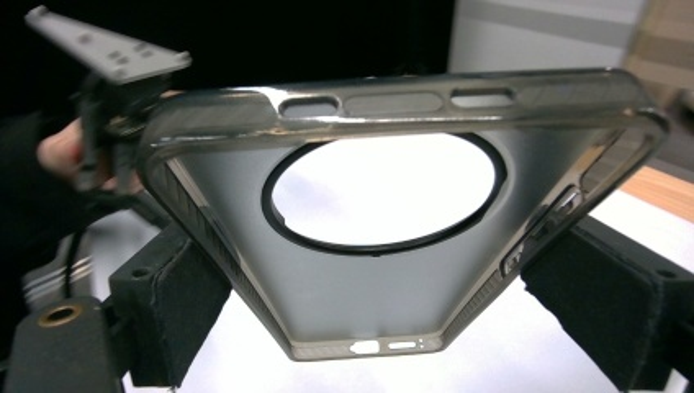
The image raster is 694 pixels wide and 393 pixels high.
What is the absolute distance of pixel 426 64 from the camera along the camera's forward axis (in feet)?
5.267

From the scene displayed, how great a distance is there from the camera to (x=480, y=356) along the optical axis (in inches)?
10.23

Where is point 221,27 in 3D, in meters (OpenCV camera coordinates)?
(-0.339, -0.460, 0.962)

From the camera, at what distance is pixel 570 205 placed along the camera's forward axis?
0.217 ft

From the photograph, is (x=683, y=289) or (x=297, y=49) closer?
(x=683, y=289)

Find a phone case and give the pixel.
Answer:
(393, 221)

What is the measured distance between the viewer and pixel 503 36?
1.577m

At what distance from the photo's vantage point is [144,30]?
0.837 m

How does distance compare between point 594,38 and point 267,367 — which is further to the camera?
point 594,38

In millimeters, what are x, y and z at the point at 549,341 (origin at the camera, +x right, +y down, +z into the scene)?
(151, 108, 263)

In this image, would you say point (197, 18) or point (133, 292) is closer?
point (133, 292)

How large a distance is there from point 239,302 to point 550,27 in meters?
1.606

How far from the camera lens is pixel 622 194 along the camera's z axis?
1.217ft

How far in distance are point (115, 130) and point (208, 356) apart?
0.190 meters

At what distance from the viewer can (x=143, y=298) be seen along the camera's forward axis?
2.45 inches

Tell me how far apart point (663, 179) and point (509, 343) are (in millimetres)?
314

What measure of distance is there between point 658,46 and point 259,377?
61.52 inches

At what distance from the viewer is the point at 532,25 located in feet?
4.769
